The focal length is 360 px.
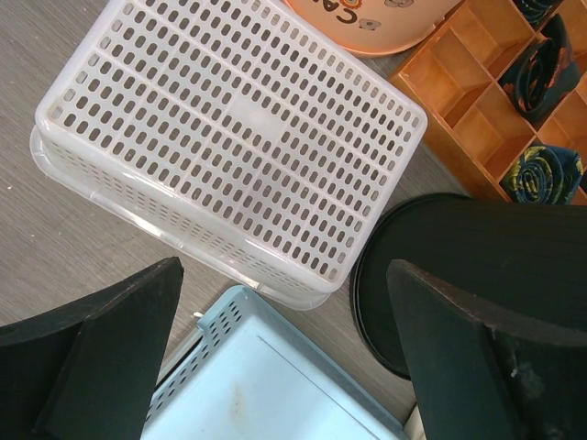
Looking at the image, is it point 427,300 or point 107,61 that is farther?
point 107,61

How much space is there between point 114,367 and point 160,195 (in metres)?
0.204

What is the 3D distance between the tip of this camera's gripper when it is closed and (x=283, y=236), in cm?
15.2

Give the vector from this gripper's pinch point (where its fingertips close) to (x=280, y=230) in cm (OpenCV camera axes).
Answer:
(-0.5, -1.2, 15.1)

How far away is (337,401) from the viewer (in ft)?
1.092

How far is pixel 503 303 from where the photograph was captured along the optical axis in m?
0.235

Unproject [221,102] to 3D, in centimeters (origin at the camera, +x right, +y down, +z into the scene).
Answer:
(-5.4, -9.9, 29.1)

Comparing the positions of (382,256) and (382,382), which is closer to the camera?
(382,256)

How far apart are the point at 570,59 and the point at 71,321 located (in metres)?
0.546

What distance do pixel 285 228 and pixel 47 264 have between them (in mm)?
241

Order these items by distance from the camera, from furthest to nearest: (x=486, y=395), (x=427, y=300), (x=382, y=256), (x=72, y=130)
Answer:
1. (x=382, y=256)
2. (x=72, y=130)
3. (x=427, y=300)
4. (x=486, y=395)

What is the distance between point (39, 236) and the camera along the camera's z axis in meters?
0.347

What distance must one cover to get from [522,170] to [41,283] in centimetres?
54.8

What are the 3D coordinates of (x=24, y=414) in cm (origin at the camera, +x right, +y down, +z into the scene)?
(-4.8, 3.5, 6.5)

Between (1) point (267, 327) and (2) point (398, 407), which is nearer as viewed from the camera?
(1) point (267, 327)

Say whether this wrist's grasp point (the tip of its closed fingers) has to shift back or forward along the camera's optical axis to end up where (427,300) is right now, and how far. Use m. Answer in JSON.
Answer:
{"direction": "back", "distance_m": 0.040}

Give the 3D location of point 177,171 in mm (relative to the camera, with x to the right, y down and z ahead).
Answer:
(-87, -41, 282)

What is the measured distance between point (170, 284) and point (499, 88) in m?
0.439

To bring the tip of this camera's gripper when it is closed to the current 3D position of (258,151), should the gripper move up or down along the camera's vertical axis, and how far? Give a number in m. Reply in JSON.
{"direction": "up", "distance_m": 0.077}

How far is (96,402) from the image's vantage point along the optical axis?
8.6cm

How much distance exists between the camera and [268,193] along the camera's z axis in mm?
302

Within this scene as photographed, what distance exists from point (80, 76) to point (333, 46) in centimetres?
20.6

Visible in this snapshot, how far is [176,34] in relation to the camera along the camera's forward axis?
28.2 centimetres

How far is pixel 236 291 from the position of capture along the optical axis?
390 millimetres

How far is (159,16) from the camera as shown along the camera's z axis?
27.8 centimetres

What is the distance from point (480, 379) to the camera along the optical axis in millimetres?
80

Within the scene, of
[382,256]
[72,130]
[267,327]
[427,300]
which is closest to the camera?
[427,300]
